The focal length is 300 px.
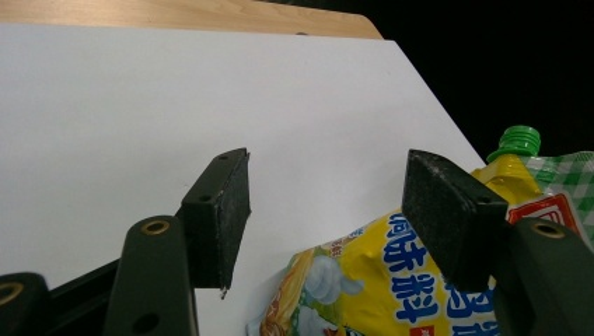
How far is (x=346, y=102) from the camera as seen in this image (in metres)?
0.404

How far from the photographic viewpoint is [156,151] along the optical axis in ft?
0.768

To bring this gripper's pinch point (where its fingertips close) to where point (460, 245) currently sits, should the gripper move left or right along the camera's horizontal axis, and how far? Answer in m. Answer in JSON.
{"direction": "right", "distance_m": 0.030}

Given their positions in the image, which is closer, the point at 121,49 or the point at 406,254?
the point at 406,254

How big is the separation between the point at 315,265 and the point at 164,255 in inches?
5.20

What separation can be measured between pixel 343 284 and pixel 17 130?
0.224m

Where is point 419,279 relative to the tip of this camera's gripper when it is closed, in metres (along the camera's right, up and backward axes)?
(0.048, -0.046, -0.031)

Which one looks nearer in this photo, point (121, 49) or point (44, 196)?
point (44, 196)

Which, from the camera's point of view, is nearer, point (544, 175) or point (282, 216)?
point (544, 175)

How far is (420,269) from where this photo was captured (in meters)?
0.145

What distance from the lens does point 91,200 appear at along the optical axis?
19.5 centimetres

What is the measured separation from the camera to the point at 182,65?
0.954 feet

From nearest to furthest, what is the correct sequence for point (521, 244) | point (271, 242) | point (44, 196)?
point (521, 244) → point (44, 196) → point (271, 242)

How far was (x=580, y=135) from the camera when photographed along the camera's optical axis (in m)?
0.827

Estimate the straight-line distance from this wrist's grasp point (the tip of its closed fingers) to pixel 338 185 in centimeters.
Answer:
21.2

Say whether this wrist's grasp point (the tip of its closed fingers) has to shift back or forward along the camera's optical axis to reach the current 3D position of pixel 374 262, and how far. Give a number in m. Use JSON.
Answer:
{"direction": "forward", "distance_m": 0.042}

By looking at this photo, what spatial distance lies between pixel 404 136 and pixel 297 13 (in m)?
0.264

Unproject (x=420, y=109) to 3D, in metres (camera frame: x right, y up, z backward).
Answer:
(0.213, 0.097, -0.512)

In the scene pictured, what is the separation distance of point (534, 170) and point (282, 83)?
269 millimetres

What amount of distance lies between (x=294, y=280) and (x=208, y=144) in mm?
139

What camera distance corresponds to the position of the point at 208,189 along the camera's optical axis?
0.257ft

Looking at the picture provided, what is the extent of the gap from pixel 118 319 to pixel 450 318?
0.128m

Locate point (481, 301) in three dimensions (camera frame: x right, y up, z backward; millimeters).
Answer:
(75, -54, -121)

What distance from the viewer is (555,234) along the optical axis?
64mm

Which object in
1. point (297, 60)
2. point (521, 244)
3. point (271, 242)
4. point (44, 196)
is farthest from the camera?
point (297, 60)

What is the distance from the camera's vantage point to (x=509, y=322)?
0.206 ft

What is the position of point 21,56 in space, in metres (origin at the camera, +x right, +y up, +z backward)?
(-0.197, 0.080, -0.217)
